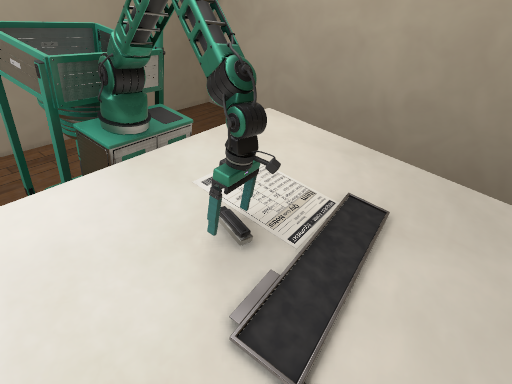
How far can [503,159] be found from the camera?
228.9 centimetres

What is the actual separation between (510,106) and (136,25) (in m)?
2.529

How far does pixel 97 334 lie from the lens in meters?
0.538

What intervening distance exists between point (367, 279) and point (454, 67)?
2.213 metres

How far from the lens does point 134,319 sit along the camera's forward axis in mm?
572

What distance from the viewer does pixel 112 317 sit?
1.862ft

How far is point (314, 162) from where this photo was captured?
123.1 centimetres

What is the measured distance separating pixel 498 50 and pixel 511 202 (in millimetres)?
1151

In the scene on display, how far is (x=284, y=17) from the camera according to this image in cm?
277.4

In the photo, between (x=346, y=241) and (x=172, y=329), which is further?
(x=346, y=241)

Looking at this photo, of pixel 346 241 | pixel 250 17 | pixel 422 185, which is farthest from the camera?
pixel 250 17

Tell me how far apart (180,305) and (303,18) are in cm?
279.3

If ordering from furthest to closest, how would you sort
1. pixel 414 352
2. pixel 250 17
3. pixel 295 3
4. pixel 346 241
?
pixel 250 17, pixel 295 3, pixel 346 241, pixel 414 352

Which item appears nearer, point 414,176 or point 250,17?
point 414,176

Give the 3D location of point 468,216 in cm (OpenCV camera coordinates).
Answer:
(77.4, 8.9, 109.6)

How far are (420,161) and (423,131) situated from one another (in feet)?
0.867

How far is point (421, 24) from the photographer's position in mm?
2239

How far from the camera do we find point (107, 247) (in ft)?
2.290

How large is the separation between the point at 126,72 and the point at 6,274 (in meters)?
0.666

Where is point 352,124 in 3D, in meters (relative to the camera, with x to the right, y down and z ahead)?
(0.904, -0.632, 2.819)

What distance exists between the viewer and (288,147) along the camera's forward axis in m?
1.303

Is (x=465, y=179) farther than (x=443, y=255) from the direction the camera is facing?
Yes

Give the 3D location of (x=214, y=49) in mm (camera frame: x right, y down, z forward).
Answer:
(-82, -283, 597)
